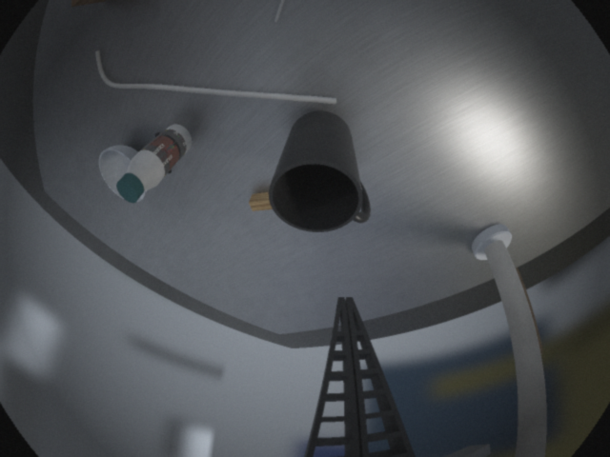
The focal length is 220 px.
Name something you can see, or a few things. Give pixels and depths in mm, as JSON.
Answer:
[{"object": "bottle", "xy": [153, 162], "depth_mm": 181}, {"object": "mug", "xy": [316, 185], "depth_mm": 228}, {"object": "block", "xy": [259, 202], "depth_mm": 290}, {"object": "bowl", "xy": [116, 165], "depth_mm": 256}]

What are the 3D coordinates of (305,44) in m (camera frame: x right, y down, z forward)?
(0.000, -0.174, 0.154)

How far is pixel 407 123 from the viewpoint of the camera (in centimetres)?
20.3

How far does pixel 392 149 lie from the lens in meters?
0.230

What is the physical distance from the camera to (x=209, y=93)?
190 mm

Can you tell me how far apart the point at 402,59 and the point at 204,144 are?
0.249 metres

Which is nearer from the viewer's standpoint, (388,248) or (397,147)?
(397,147)

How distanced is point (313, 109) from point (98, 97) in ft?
1.058

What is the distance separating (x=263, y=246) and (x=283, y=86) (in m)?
0.278

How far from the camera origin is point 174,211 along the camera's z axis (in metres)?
0.349

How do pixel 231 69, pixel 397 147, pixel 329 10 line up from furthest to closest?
pixel 397 147 > pixel 231 69 > pixel 329 10

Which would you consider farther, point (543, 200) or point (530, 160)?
point (543, 200)

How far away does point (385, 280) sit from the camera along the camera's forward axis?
1.487ft

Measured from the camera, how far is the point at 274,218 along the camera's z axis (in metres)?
0.338

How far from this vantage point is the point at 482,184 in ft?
0.788

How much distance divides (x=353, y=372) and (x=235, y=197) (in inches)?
11.27

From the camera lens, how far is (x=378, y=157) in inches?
9.51

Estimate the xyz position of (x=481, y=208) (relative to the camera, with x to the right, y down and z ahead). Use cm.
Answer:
(28.6, -3.3, 27.2)
